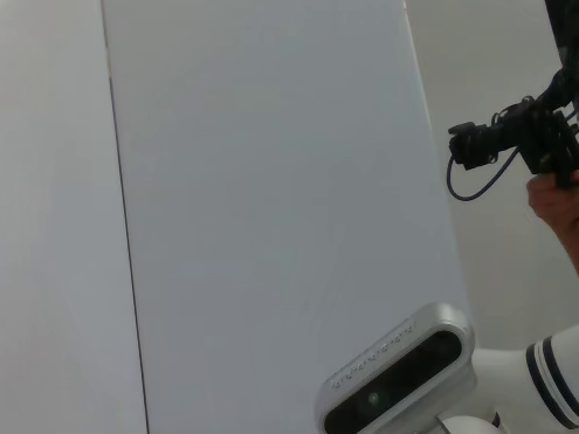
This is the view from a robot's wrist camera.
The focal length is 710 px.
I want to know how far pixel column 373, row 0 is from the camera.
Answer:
89.5 cm
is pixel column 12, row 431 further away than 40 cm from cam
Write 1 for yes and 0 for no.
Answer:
1
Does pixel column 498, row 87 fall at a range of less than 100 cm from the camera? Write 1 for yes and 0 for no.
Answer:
0
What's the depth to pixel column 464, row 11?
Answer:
203.4 cm
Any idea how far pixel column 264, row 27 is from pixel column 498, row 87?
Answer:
120.6 cm
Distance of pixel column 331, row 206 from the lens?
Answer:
83.6 cm
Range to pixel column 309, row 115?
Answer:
87.3 cm
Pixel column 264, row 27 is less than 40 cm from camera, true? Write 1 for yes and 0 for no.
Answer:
0
